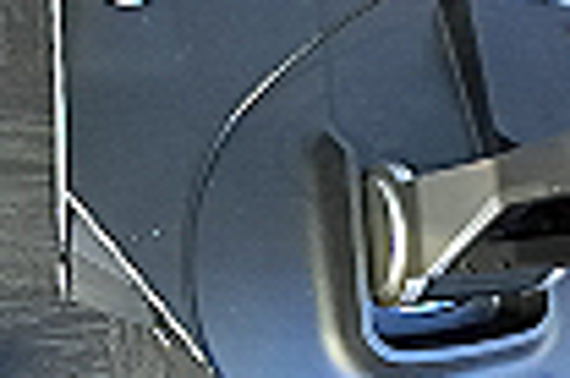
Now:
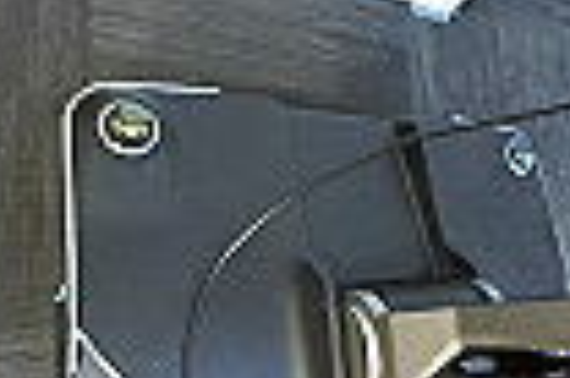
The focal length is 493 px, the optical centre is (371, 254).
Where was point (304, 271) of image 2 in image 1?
[324, 143]
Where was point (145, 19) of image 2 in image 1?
out of view
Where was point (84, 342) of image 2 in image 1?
[74, 205]
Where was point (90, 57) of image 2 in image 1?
out of view
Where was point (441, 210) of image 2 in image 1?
[491, 89]
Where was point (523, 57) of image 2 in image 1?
out of view
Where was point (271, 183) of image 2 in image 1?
[289, 45]
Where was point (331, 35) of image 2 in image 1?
out of view
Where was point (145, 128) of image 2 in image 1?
out of view
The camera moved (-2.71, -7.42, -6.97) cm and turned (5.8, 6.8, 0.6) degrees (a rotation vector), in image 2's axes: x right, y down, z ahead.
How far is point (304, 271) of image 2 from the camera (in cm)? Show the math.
Match in image 1: (324, 143)
Lens distortion: small
With the camera's turn undone = (324, 143) rotated by (-5.8, -6.8, -0.6) degrees = (264, 194)
Parallax in y = 194 - 271 = -77 px
Pixels from centre = 194 - 254 = -60 px
Depth = (focal length * move down - pixels from centre * move ahead) / parallax = (493 * (-7.42) - (-60) * (-6.97)) / (-77) = (-3658.06 - 418.2) / (-77) = -4076.26 / (-77) = 52.9 cm
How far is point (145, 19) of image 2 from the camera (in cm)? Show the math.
Match in image 1: out of view, so can't triangulate
Depth ~ 78.8 cm
